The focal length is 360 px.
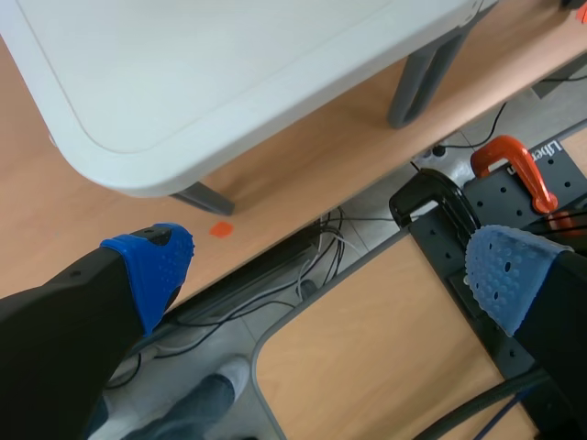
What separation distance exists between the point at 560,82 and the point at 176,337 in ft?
4.837

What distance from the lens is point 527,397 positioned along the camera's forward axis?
1.255ft

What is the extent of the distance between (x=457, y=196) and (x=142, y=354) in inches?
43.53

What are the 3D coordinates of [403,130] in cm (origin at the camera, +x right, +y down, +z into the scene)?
(12.9, -11.7, 43.8)

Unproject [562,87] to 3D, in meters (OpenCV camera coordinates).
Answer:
(0.868, -0.456, 1.164)

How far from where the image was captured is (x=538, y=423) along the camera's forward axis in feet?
1.250

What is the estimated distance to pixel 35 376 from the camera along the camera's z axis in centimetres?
6.3

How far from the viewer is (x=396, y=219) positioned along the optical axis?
0.556 metres

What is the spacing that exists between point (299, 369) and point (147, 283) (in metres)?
0.350

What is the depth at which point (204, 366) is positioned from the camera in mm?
1136

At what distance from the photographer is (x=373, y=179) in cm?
43.8

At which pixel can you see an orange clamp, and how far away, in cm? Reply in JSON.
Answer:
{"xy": [526, 163], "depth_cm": 38.4}

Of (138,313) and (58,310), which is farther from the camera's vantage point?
(138,313)

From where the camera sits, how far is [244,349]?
1.138 m

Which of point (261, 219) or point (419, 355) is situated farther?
point (261, 219)

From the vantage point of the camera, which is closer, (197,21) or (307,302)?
(197,21)

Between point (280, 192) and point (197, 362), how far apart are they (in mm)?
889

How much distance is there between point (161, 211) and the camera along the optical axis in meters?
0.455
